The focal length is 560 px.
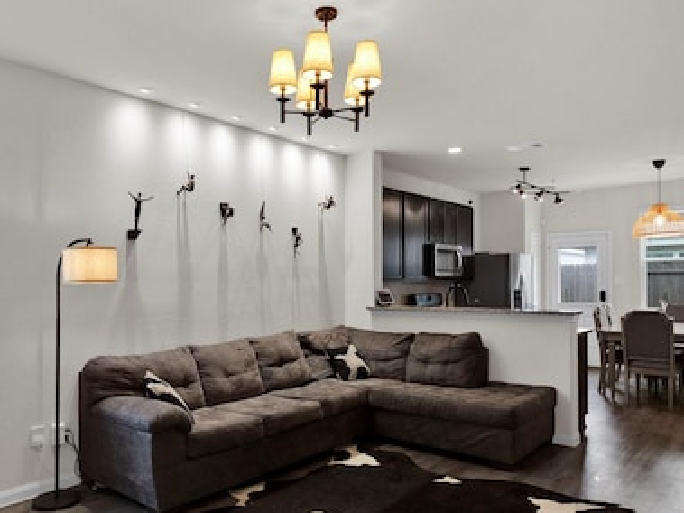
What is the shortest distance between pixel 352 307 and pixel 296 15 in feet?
12.0

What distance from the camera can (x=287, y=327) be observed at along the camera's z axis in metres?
5.41

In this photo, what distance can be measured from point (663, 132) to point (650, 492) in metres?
3.52

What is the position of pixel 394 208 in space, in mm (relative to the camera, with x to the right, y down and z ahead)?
(597, -559, 6833)

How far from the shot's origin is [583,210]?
9.18m

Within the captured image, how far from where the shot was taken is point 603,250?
29.4 feet

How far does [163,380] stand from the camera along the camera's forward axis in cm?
382

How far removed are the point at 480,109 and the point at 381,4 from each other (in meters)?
2.08

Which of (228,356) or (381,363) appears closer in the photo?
(228,356)

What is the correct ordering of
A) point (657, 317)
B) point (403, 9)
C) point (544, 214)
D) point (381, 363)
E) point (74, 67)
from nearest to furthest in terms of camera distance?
point (403, 9)
point (74, 67)
point (381, 363)
point (657, 317)
point (544, 214)

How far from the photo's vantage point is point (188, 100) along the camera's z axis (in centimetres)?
430

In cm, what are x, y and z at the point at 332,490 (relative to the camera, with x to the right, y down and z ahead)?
(-7, 154, 361)

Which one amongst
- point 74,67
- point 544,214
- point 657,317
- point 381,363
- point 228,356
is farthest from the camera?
point 544,214

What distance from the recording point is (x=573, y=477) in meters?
3.99

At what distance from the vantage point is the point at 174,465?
10.4 feet

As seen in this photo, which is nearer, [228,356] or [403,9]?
[403,9]

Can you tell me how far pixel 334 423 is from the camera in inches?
173

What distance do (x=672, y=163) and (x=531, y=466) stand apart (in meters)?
4.78

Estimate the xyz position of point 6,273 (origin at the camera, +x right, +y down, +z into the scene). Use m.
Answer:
(-2.12, 0.11, 3.34)

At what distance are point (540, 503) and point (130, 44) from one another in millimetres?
3720

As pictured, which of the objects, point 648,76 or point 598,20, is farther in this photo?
point 648,76

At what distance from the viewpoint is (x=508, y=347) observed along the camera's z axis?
5.13m

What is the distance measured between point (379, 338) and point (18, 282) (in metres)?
3.26
